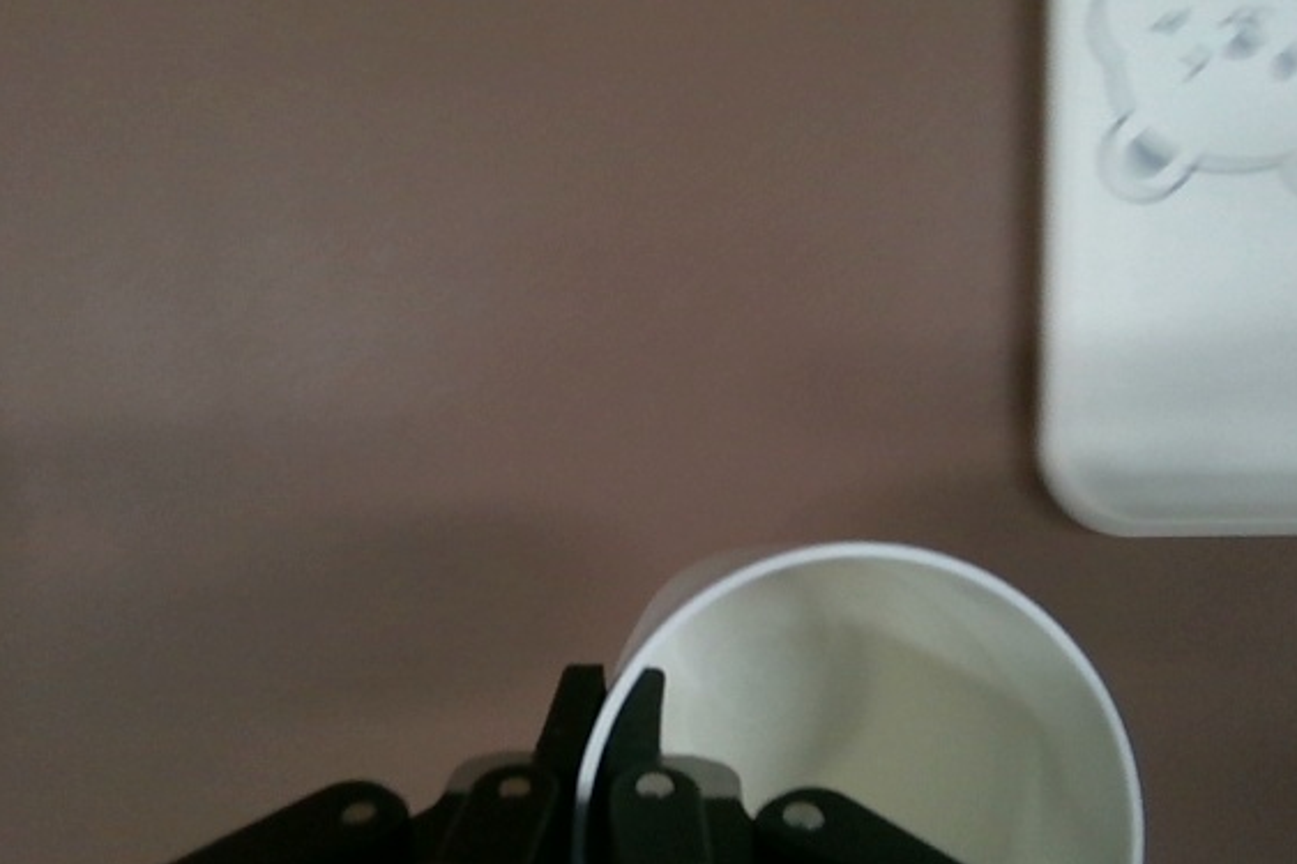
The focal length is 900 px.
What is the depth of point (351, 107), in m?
0.319
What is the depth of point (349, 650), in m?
0.336
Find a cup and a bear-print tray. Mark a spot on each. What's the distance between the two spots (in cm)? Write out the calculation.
Cup: at (878, 673), depth ~ 18.9 cm
Bear-print tray: at (1217, 286), depth ~ 31.2 cm
Offset across the image ~ 17.9 cm
Depth offset = 31.2 - 18.9 = 12.3 cm
Total distance = sqrt(offset across the image**2 + depth offset**2) = sqrt(17.9**2 + 12.3**2) = 21.7 cm
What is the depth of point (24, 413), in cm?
33.2
